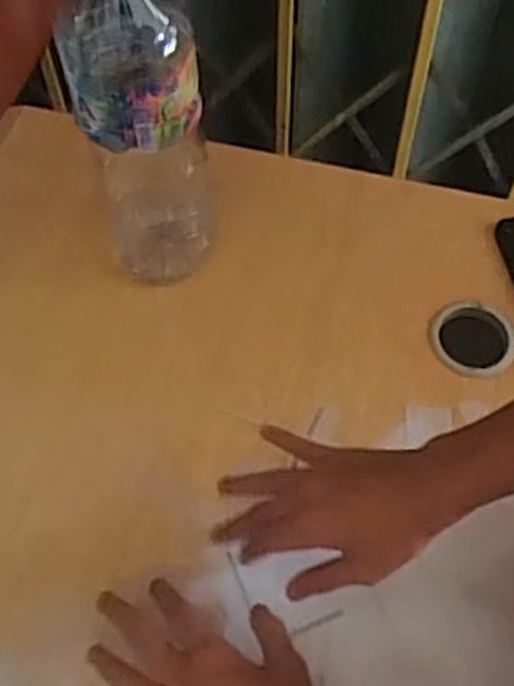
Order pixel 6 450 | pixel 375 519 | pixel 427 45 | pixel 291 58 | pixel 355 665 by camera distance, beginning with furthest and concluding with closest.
pixel 291 58 > pixel 427 45 > pixel 6 450 > pixel 355 665 > pixel 375 519

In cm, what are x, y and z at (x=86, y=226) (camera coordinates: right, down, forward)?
(-14.7, -10.1, 71.3)

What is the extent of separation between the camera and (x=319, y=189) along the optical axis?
28.68 inches

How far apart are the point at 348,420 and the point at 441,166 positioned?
55.5cm

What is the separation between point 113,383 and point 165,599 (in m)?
0.18

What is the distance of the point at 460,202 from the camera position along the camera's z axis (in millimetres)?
728

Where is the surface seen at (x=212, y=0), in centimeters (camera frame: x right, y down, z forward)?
(-5.5, -42.3, 99.7)

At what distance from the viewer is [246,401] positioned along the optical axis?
0.64 meters

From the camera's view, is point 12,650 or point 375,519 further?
point 12,650

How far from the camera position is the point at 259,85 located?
1017 mm

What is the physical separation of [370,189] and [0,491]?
39.4cm

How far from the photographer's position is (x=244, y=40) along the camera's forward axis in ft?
3.43

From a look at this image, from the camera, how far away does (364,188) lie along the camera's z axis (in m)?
0.73

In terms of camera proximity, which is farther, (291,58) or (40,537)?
(291,58)

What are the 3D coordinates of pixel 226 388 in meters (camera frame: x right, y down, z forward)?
(-0.023, 0.034, 0.647)

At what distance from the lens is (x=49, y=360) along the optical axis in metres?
0.66

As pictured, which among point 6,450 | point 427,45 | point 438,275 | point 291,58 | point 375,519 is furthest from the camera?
point 291,58

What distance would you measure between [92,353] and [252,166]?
0.22 m

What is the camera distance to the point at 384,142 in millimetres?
1065

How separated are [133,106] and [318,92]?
578 mm

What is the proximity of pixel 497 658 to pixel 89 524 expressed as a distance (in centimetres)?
28.8

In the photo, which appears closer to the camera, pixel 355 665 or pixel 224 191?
pixel 355 665

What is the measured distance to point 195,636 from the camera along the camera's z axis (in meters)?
0.52
